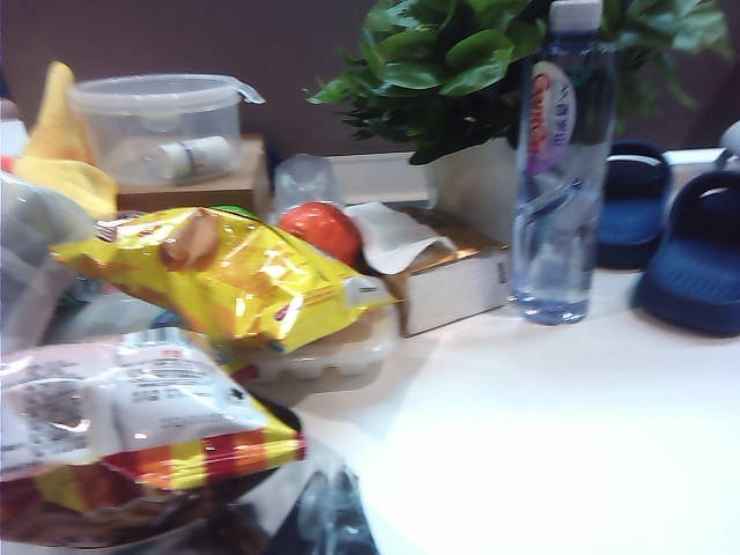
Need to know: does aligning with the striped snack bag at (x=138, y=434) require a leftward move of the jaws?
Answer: yes
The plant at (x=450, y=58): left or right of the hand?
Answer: right
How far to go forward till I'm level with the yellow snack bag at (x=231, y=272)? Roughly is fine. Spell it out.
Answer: twenty-two centimetres
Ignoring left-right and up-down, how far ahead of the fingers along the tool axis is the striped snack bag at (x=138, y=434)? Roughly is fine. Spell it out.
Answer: seven centimetres
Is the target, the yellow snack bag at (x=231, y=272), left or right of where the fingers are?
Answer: left
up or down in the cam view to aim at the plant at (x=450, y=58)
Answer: up
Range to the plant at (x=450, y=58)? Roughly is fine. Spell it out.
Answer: thirty-six centimetres
